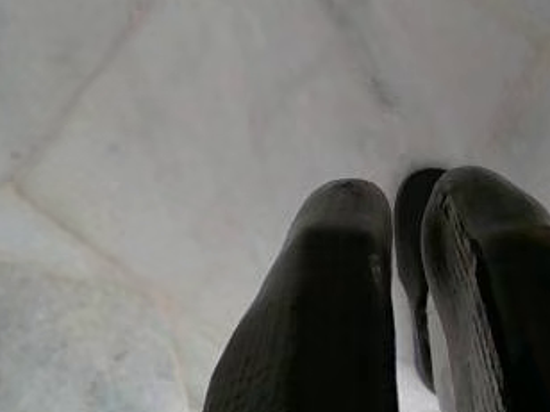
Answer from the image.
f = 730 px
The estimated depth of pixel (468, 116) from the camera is 25.4 inches.
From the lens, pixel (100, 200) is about 27.2 inches away.
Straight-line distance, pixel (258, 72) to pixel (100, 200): 7.3 inches.
